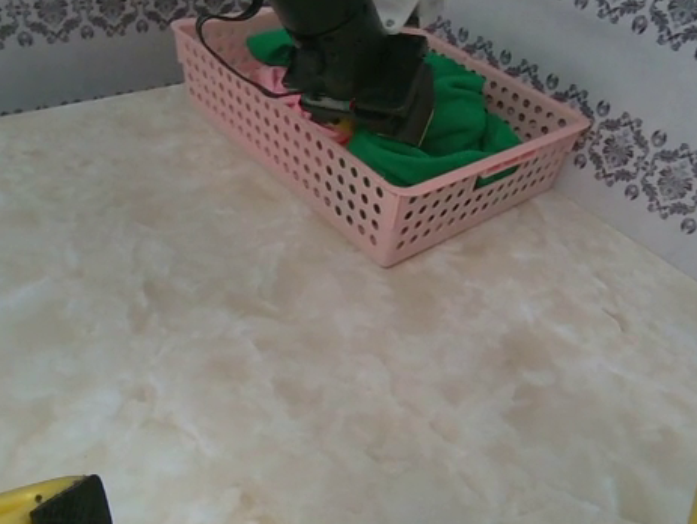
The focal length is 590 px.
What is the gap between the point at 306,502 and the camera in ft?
1.052

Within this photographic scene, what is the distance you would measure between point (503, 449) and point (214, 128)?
1.392 feet

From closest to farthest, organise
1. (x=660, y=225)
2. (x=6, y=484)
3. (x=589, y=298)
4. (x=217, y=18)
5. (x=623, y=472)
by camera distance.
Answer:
(x=6, y=484)
(x=623, y=472)
(x=589, y=298)
(x=660, y=225)
(x=217, y=18)

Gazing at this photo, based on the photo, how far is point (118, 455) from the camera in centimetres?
33.1

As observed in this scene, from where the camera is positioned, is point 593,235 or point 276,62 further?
point 276,62

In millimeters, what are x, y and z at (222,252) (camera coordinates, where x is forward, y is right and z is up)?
(470, -97, 7)

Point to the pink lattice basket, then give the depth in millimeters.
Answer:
[428,208], 447 millimeters

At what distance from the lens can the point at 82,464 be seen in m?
0.325

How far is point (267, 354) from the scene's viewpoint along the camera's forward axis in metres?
0.397

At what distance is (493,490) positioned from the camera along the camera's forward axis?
33.5 centimetres

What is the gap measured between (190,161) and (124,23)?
22.2cm

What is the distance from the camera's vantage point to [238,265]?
18.13 inches

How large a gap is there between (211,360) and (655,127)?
0.414 meters

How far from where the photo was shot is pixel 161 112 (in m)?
0.625

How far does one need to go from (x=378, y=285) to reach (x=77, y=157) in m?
0.297

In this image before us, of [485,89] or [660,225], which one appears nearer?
[660,225]

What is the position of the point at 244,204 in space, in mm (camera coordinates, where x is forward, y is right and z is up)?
(520, -88, 49)

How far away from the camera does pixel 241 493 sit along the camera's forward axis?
321 millimetres
